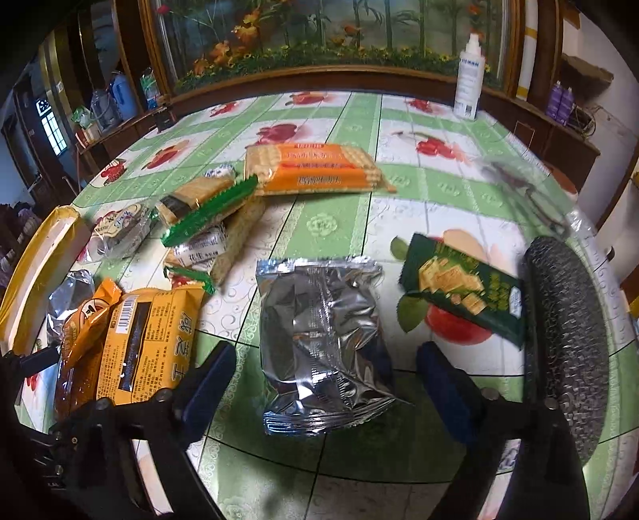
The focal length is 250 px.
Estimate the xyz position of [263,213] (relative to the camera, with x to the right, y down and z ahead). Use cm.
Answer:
(-5.0, -5.0, 18.9)

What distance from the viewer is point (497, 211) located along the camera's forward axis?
180mm

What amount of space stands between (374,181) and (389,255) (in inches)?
2.83

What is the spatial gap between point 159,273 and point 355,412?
0.561 feet

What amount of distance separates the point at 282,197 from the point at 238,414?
166 mm

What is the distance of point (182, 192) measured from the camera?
0.470 ft

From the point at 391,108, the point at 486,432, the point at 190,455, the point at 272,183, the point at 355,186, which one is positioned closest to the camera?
the point at 486,432

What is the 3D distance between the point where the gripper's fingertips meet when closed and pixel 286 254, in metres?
0.068

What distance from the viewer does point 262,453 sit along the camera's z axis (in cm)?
9.4

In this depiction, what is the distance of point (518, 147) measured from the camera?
22.1 cm

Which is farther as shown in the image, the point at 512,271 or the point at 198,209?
the point at 512,271

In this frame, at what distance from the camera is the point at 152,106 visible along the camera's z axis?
927 mm

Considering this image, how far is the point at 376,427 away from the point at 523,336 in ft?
0.335

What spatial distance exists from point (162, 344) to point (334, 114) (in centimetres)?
36.8

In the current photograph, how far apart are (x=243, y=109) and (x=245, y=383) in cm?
49.5

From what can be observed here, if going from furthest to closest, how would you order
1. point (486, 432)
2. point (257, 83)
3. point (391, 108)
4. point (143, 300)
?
point (257, 83) → point (391, 108) → point (143, 300) → point (486, 432)

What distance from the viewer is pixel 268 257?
163 mm

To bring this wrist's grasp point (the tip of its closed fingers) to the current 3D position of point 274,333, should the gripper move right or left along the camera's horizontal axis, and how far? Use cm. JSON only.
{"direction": "left", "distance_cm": 2.4}

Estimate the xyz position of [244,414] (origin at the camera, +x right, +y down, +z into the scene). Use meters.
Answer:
(-0.042, 0.071, 0.107)

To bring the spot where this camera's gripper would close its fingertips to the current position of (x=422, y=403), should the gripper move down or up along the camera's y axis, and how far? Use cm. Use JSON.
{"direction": "down", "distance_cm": 2.7}

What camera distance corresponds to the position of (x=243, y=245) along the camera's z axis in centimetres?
17.1

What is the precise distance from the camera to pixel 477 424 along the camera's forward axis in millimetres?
55

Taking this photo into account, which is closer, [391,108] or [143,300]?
[143,300]

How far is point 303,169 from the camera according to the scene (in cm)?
16.7

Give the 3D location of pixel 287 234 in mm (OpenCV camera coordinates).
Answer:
(-28, -29, 174)

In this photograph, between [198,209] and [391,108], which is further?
[391,108]

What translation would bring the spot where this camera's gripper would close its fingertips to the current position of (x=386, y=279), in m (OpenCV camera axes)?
(0.035, -0.034, 0.016)
